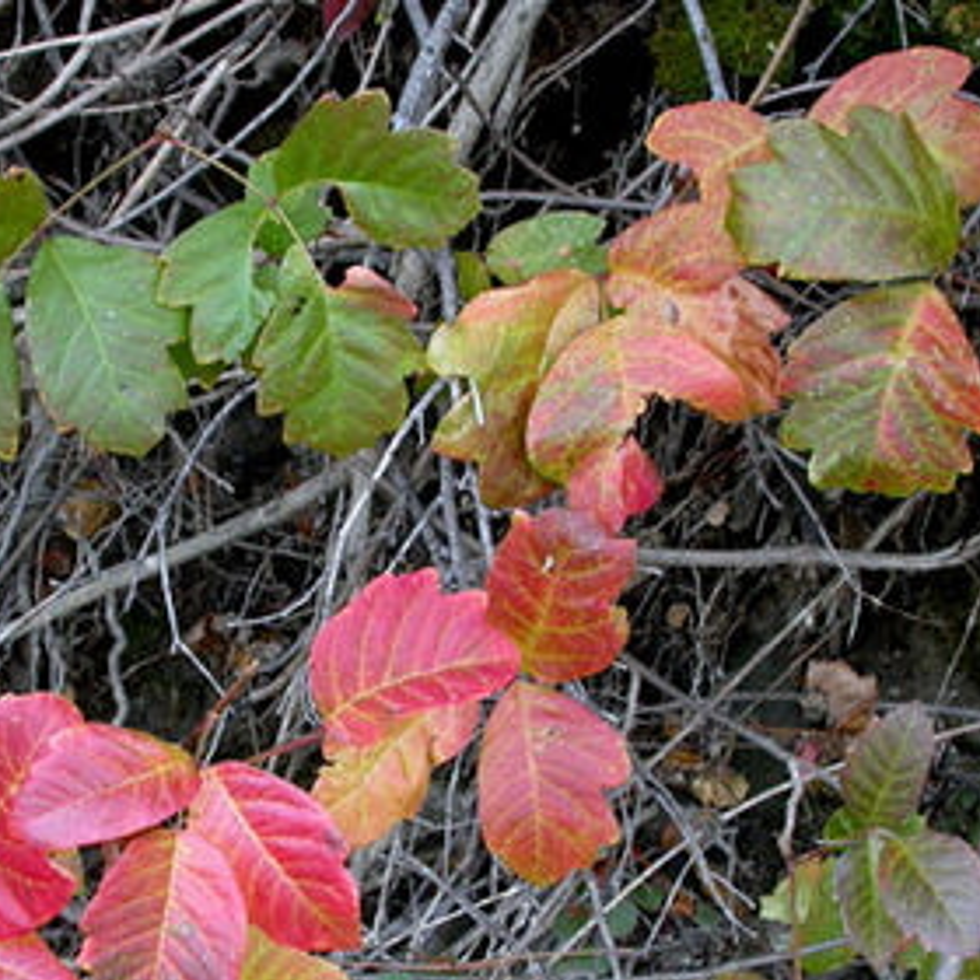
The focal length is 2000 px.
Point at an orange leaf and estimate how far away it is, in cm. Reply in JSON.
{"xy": [547, 782], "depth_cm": 45.0}
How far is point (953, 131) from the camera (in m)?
0.470
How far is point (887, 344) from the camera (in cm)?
46.2
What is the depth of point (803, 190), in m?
0.452
